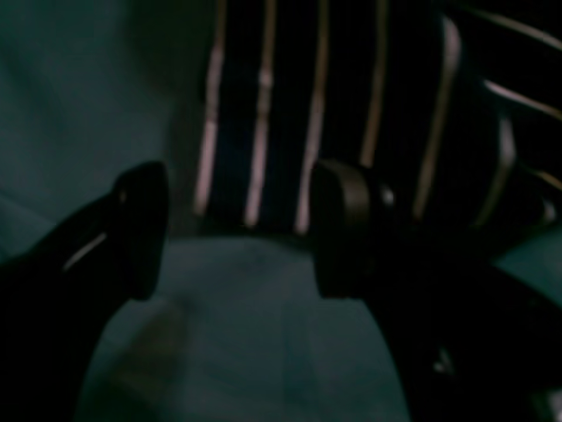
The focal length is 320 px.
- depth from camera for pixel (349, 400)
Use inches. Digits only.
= 6.6
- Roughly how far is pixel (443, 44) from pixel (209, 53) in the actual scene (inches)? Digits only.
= 5.0
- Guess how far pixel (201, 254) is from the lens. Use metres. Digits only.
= 0.177
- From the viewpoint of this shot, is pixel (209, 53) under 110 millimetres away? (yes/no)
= No
